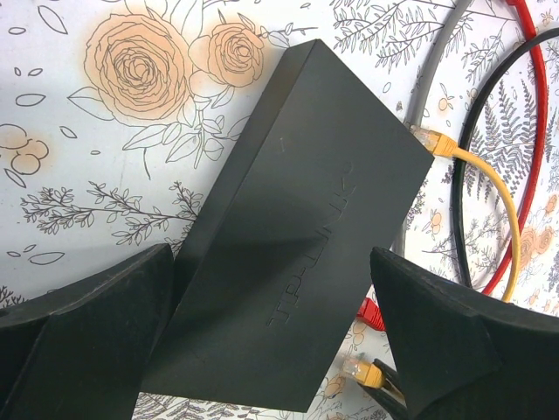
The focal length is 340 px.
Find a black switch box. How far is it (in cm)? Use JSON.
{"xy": [320, 178], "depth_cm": 15.4}
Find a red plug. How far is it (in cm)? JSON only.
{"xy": [369, 315], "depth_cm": 21.2}
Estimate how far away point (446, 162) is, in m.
0.238
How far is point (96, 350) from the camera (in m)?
0.088
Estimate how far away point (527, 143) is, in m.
0.287
